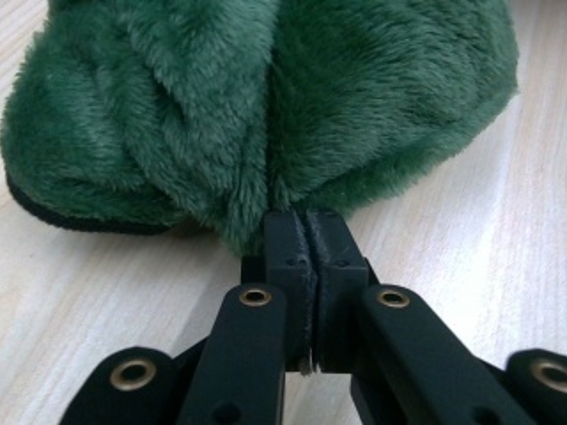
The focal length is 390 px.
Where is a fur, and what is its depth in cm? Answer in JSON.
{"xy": [263, 114], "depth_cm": 10.0}
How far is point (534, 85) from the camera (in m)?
0.160
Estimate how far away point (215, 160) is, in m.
0.098
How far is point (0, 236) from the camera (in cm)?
12.6
